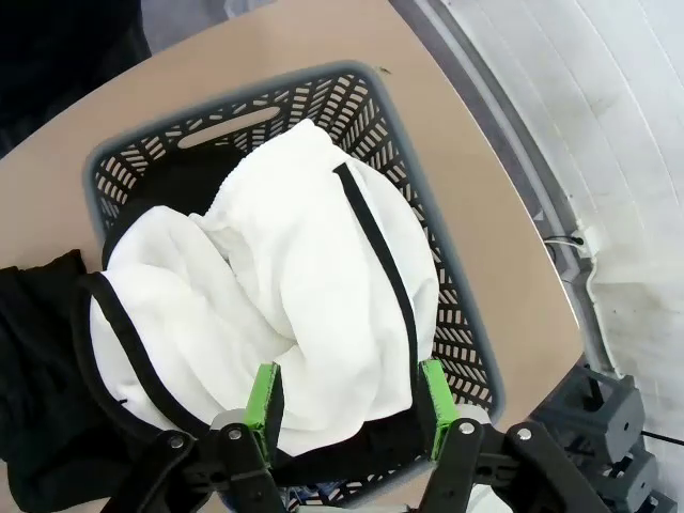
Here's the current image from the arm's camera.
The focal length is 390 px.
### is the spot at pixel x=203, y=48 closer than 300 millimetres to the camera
No.

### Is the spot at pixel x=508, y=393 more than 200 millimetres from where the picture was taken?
Yes.

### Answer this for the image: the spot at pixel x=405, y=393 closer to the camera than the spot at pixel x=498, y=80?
Yes.

